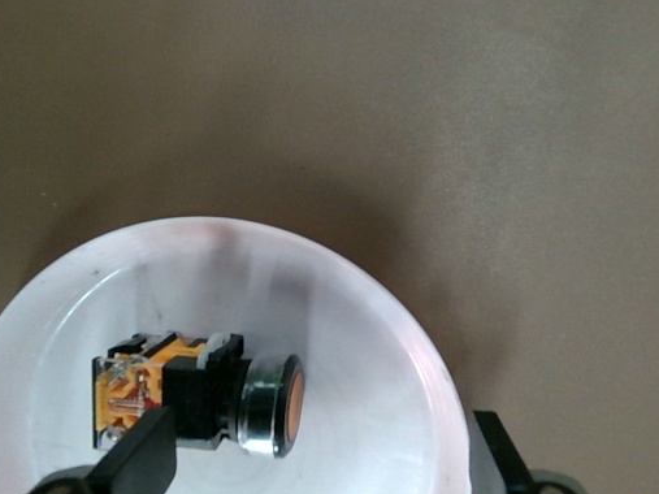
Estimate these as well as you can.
**Give me the range from the camera to the orange switch at (195, 394). Write 'missing' for anything that's not in the picture.**
16.1 cm

**How far does point (363, 24) lie from the point of view of this shot?**
17.5 cm

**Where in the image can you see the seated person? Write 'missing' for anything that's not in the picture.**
missing

**Depth reading at point (255, 346)?**
18.9 cm

**dist point (215, 47) to the pale pink plate at (371, 303)? Write 'missing' for anything that's not in the picture.**
10.7 cm

